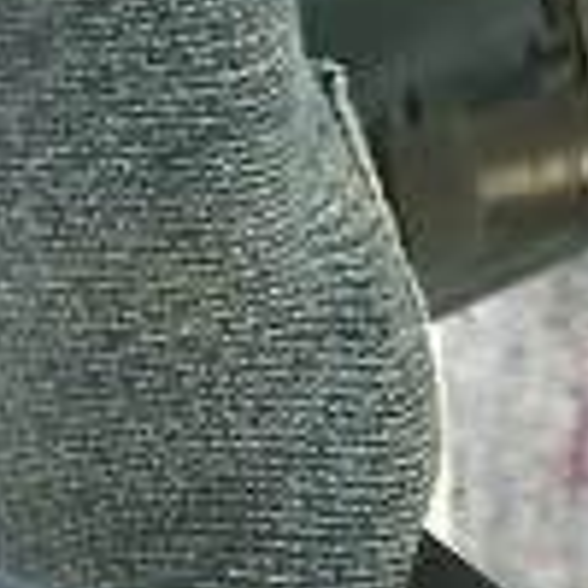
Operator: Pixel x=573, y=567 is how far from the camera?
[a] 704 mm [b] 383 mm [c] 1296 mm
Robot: [a] 704 mm
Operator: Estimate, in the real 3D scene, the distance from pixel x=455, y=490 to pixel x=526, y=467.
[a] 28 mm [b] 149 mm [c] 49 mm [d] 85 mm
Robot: [c] 49 mm
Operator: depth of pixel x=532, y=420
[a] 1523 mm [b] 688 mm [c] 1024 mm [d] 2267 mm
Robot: [b] 688 mm
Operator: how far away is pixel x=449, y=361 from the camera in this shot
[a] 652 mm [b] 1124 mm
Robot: [a] 652 mm
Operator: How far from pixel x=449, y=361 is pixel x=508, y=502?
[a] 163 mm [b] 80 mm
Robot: [b] 80 mm
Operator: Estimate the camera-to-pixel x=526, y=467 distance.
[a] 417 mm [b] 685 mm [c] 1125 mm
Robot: [b] 685 mm
